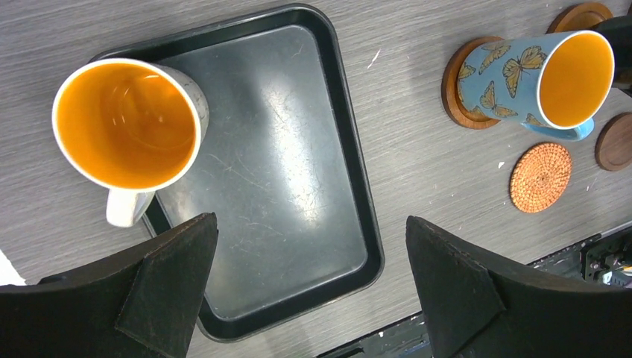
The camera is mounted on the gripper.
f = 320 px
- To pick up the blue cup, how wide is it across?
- 3.3 in.
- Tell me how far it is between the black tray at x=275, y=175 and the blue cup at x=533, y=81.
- 10.5 in.
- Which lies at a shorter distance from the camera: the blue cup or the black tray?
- The blue cup.
